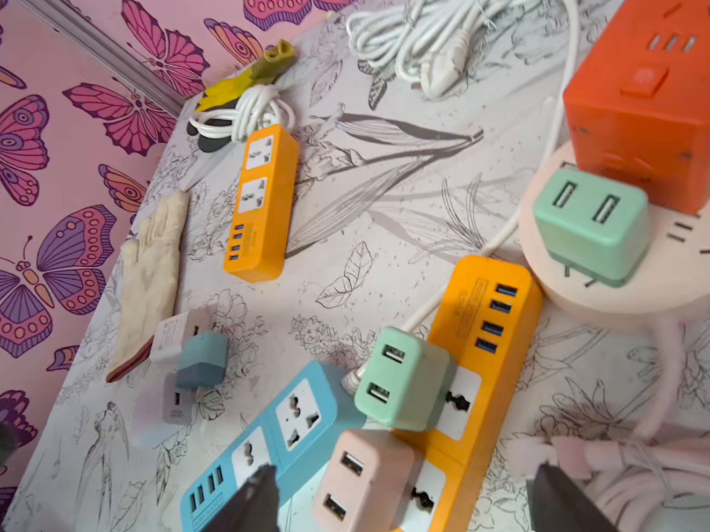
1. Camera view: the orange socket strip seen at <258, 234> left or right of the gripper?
left
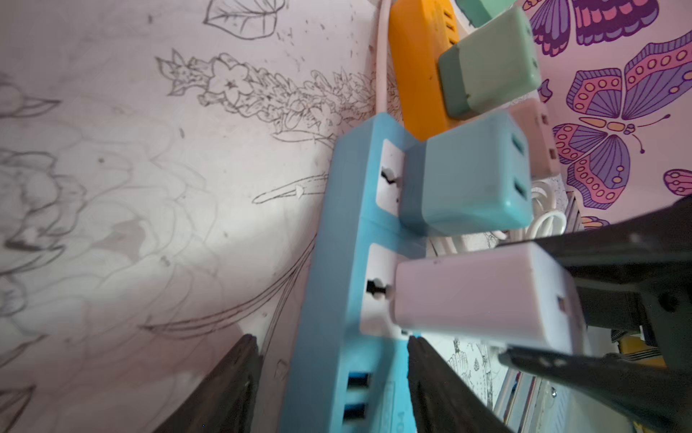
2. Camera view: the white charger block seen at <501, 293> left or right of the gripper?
right
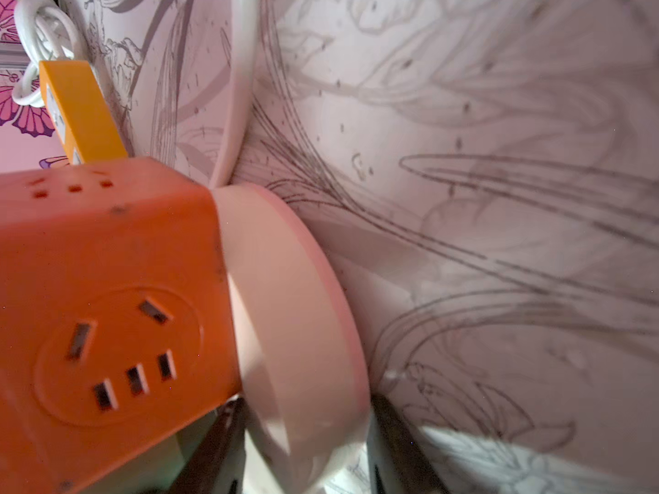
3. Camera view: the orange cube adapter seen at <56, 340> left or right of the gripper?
left
